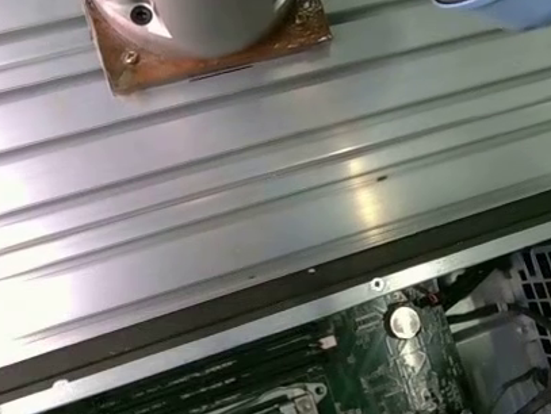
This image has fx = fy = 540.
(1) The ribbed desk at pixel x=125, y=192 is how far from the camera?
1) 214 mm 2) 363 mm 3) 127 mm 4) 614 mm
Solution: 2
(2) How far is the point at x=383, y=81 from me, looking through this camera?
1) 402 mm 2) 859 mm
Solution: 1
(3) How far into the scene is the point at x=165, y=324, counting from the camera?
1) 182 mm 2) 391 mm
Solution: 1
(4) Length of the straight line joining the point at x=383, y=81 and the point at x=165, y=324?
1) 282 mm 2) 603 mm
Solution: 1
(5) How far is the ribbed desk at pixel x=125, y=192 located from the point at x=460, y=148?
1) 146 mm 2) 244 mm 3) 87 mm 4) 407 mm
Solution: 2
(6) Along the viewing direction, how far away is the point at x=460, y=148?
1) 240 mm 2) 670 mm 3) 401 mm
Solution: 3
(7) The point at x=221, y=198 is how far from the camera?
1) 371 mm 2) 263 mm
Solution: 1
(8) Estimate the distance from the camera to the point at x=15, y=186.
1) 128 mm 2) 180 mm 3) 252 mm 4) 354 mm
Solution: 4
